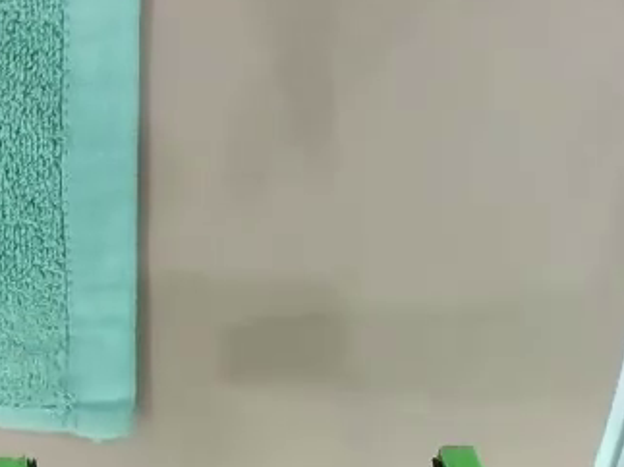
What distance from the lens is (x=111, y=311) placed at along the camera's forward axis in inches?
7.31

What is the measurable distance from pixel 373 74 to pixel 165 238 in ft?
0.229

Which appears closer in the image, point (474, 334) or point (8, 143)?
point (8, 143)

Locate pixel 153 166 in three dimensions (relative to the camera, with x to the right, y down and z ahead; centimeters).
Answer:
(-4.1, -1.7, 17.8)

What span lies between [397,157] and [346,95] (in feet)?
0.070

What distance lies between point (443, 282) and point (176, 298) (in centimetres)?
7.5

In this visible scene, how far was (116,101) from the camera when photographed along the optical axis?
6.76 inches

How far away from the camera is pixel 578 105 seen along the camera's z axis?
7.41 inches

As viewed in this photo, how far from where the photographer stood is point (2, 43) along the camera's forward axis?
0.536 ft

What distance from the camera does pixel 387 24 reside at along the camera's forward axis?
0.578 feet

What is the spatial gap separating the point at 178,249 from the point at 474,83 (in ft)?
0.298

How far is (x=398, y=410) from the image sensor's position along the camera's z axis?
206 mm

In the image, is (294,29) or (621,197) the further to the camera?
(621,197)

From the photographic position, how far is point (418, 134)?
0.606 feet

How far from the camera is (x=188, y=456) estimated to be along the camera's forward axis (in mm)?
202

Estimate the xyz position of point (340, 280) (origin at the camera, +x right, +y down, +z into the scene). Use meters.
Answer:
(0.008, 0.013, 0.193)

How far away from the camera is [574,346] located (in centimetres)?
20.8

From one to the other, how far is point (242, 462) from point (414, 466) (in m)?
0.054

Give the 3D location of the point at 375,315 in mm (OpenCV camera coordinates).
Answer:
(18, 23, 197)

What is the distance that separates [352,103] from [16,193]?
9.1cm

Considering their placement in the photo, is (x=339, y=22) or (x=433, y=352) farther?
(x=433, y=352)
